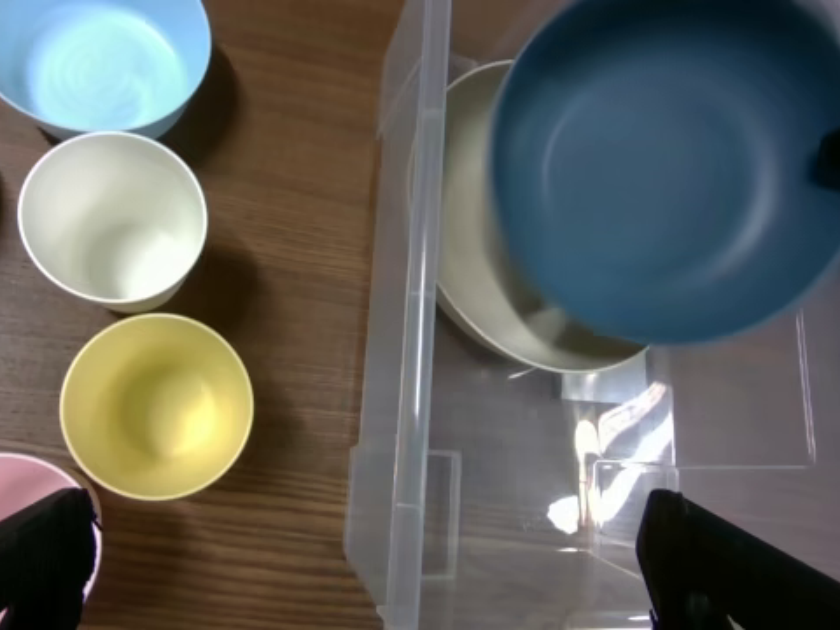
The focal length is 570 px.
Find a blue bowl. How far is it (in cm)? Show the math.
Position in the image: (674, 102)
Edge pixels: (492, 171), (814, 171)
Size in the image = 814 - 492 = 322 px
Real size ≈ 17.7 cm
Distance from the camera = focal length · real size / size in the image = 570 · 17.7 / 322 = 31.3 cm
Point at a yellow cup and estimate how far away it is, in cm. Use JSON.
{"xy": [156, 391], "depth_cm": 30.8}
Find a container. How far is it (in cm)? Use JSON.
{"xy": [511, 457], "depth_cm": 36.7}
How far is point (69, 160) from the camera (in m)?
0.248
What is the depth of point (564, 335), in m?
0.351
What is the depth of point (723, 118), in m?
0.320
